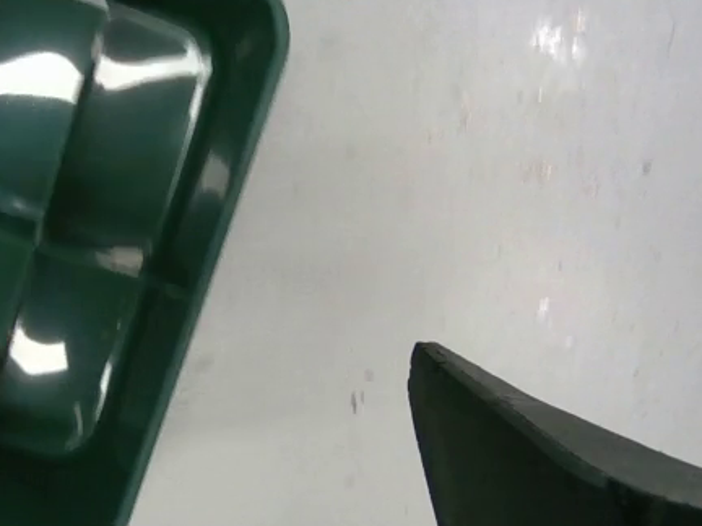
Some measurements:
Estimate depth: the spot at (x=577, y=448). From the lens, the spot at (x=577, y=448) is about 0.093 meters away.
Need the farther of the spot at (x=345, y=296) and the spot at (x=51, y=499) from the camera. When the spot at (x=345, y=296) and the spot at (x=51, y=499) are compared by camera distance, the farther is the spot at (x=345, y=296).
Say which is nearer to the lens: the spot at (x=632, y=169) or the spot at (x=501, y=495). Comparing the spot at (x=632, y=169) with the spot at (x=501, y=495), the nearer to the camera is the spot at (x=501, y=495).
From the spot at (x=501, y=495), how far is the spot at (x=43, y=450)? In the real scene, the spot at (x=501, y=495) and the spot at (x=43, y=450) are separated by 0.277 meters, point to point.
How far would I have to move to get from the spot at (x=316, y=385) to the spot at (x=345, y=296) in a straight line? The Euclidean distance from the spot at (x=316, y=385) to the spot at (x=345, y=296) measures 0.048 meters.
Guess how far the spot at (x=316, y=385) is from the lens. Looking through the camera, the spot at (x=316, y=385) is about 0.362 meters away.
